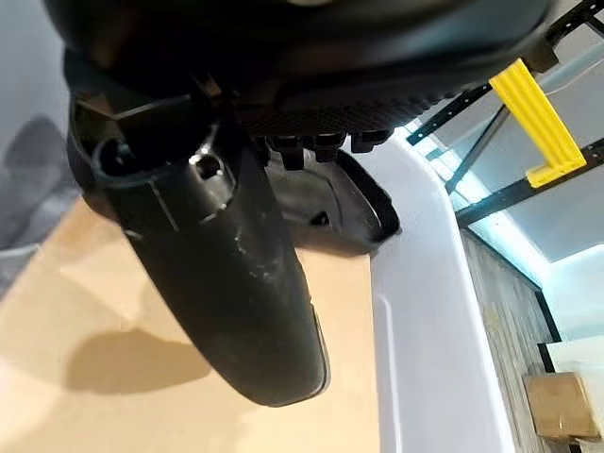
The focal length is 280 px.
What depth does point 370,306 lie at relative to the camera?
0.860 ft

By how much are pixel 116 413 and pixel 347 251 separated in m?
0.210

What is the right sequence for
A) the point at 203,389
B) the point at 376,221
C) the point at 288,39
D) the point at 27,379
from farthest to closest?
the point at 376,221 > the point at 203,389 > the point at 27,379 > the point at 288,39

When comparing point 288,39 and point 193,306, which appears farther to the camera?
point 193,306

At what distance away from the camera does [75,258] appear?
15.3 cm

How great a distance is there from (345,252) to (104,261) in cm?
19.6

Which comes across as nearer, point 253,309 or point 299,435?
point 253,309

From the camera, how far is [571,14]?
0.686m

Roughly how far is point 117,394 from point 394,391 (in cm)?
18.3

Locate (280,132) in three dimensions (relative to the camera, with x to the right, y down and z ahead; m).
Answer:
(-0.005, -0.024, 0.067)

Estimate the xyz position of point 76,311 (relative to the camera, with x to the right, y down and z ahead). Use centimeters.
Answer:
(-11.3, 3.9, 14.3)

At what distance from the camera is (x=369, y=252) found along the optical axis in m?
0.294

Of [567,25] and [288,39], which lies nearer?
[288,39]

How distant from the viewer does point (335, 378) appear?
0.207m

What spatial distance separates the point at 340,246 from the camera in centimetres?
27.0

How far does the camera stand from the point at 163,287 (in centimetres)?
6.2

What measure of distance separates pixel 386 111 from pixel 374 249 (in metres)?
0.244

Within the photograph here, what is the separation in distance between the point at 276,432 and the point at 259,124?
176 mm

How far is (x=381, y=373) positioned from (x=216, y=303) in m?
0.208

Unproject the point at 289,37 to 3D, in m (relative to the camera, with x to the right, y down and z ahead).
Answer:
(-0.002, -0.029, 0.042)

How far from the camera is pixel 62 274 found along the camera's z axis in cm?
14.7

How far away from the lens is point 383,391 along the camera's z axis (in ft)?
0.723

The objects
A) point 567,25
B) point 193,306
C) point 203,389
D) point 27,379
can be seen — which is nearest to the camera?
point 193,306
